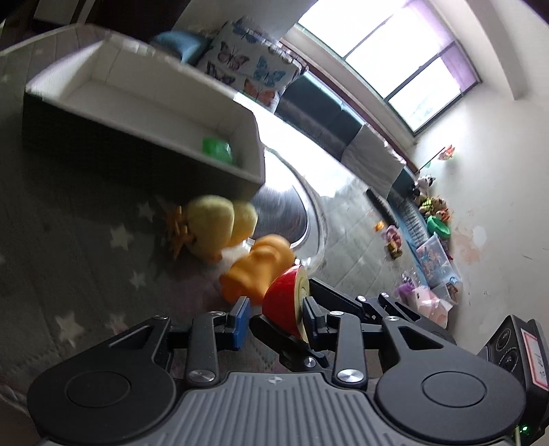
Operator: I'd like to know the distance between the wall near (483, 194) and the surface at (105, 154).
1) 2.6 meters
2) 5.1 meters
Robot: 1)
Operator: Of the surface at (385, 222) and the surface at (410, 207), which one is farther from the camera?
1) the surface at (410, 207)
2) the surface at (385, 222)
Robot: 1)
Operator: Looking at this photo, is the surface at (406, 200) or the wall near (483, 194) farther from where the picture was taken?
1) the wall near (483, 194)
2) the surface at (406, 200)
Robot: 2)
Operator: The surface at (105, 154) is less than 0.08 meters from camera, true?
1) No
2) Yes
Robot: 1)
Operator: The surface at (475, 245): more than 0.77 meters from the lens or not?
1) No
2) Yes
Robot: 2)
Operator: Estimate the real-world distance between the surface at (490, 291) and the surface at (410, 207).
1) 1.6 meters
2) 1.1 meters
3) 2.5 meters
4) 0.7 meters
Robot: 2)
